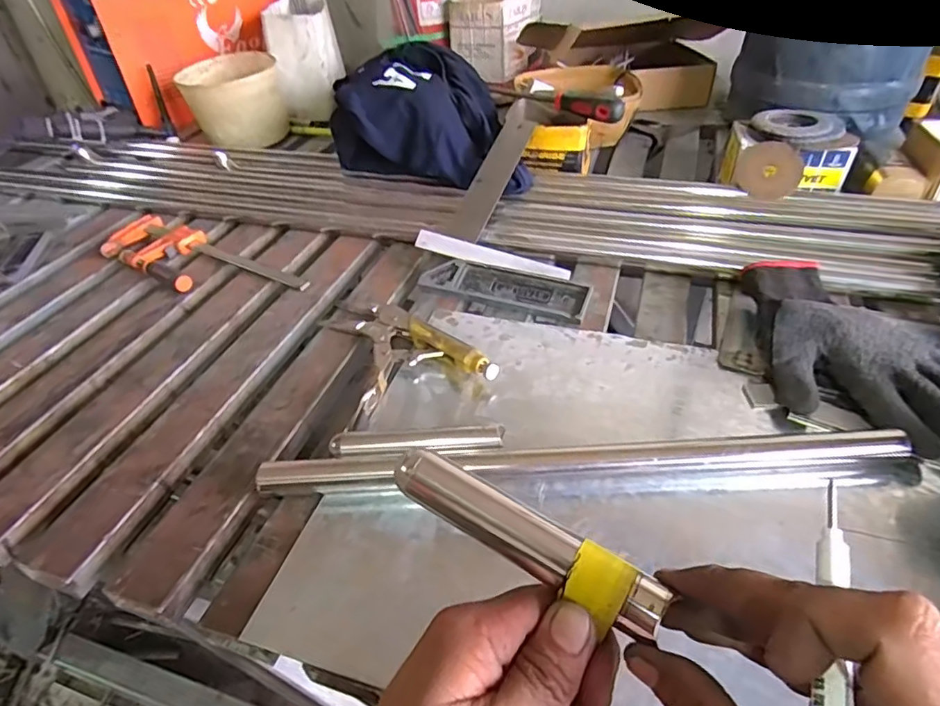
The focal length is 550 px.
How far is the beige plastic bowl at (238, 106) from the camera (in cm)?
94.4
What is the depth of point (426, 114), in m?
0.703
